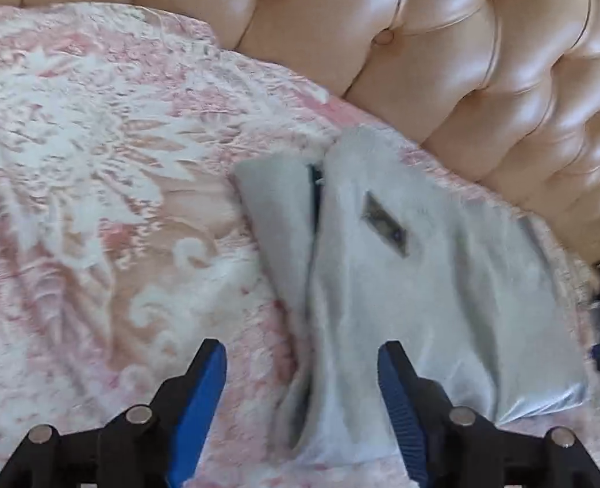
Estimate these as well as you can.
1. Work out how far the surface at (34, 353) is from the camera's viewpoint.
approx. 4.2 in
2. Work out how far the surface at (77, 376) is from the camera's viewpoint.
approx. 4.4 in
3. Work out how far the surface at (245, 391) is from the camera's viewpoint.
approx. 5.8 in
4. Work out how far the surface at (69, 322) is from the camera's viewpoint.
approx. 4.7 in
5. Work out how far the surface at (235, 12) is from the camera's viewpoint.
approx. 11.4 in
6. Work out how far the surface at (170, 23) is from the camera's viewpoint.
approx. 10.3 in
